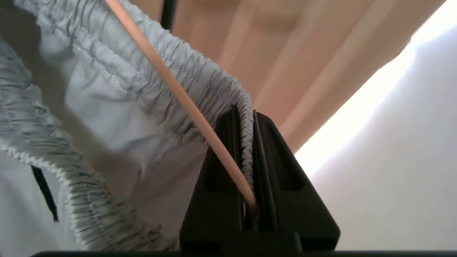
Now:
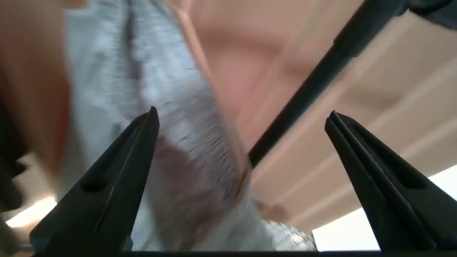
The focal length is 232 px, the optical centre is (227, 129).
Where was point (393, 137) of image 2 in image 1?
[312, 53]
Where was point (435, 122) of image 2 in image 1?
[340, 31]
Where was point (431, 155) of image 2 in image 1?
[347, 66]
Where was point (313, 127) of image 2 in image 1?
[241, 51]
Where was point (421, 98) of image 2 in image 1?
[323, 9]
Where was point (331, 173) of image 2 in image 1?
[273, 101]
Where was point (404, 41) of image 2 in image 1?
out of view
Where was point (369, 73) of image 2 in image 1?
out of view
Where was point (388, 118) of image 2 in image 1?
[303, 33]
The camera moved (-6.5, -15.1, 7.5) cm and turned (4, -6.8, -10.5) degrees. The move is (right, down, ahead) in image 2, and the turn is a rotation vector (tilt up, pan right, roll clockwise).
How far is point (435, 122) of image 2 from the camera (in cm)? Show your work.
Match in image 1: (340, 31)
Lens distortion: small
Without the rotation = (340, 31) rotated by (-4, 6.8, 10.5) degrees = (389, 69)
Parallax in y = 69 − 122 = -53 px
Pixels from centre = 69 − 129 = -60 px
Depth = (focal length × move down − pixels from centre × move ahead) ÷ parallax = (232 × (-15.1) − (-60) × 7.5) ÷ (-53) = (-3503.2 − (-450)) ÷ (-53) = -3053.2 ÷ (-53) = 57.6 cm
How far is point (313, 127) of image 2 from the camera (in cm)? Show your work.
Match in image 1: (241, 51)
Lens distortion: small
Without the rotation = (241, 51) rotated by (-4, 6.8, 10.5) degrees = (281, 74)
Parallax in y = 74 − 127 = -53 px
Pixels from centre = 74 − 129 = -55 px
Depth = (focal length × move down − pixels from centre × move ahead) ÷ parallax = (232 × (-15.1) − (-55) × 7.5) ÷ (-53) = (-3503.2 − (-412.5)) ÷ (-53) = -3090.7 ÷ (-53) = 58.3 cm
